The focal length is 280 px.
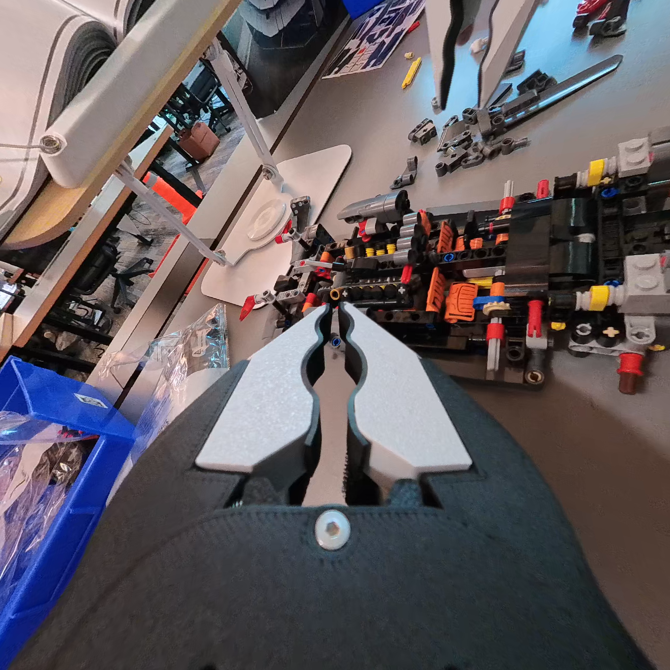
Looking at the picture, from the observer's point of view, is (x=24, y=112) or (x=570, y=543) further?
(x=24, y=112)

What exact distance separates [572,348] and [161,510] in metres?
0.160

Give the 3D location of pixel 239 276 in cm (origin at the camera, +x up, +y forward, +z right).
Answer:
(7.1, 33.8, -11.5)

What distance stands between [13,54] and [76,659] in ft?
0.970

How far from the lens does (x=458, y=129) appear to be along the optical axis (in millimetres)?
237

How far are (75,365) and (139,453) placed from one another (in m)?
1.824

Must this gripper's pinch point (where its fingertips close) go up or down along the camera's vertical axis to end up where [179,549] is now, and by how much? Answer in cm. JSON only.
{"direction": "down", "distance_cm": 5.1}

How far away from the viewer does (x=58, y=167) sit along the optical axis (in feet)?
0.593

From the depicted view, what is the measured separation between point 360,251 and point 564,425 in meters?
0.150

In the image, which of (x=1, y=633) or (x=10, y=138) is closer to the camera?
(x=10, y=138)

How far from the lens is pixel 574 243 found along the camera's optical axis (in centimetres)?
11.7

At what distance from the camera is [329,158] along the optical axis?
34.0 centimetres

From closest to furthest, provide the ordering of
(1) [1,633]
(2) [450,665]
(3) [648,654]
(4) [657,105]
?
(2) [450,665], (3) [648,654], (4) [657,105], (1) [1,633]

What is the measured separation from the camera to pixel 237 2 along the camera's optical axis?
0.784ft

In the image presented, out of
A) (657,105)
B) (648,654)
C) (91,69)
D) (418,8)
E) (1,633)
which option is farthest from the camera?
(418,8)

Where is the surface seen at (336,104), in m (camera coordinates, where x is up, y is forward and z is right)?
(0.329, 0.401, 0.002)

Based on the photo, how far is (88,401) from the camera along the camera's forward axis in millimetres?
347

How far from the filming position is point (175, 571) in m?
0.044

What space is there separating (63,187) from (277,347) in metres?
0.218

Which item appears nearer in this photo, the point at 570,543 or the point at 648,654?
the point at 570,543

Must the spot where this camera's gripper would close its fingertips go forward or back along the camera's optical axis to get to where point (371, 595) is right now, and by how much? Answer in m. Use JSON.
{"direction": "back", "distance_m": 0.110}

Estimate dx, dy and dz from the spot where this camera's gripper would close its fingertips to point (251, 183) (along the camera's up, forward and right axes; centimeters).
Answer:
(23.0, 30.5, -13.6)

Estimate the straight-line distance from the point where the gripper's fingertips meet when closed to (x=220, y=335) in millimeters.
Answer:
188

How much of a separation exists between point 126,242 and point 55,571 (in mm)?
5186

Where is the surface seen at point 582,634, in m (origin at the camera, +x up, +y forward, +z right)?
(-0.041, 0.039, 0.034)

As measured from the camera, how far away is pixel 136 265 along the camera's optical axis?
3117 mm

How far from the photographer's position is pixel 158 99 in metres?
0.214
